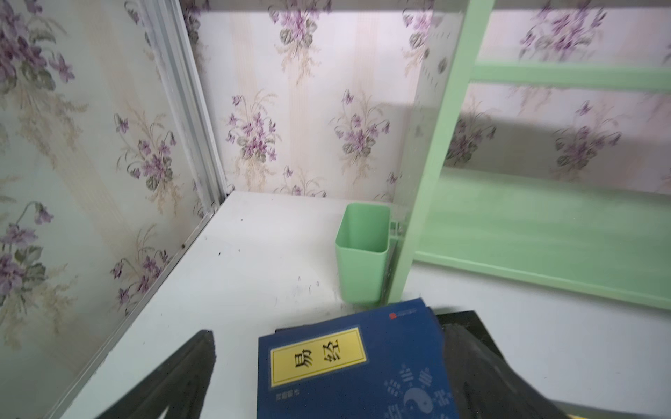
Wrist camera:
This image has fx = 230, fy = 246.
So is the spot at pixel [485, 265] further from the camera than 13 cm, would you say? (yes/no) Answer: yes
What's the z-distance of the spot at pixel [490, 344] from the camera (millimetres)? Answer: about 253 mm
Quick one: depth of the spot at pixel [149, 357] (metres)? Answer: about 0.267 m
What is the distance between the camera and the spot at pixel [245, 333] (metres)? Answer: about 0.292 m
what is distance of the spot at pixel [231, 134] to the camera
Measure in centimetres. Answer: about 51.6 cm
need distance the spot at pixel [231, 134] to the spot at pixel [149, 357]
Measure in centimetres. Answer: about 39.7 cm
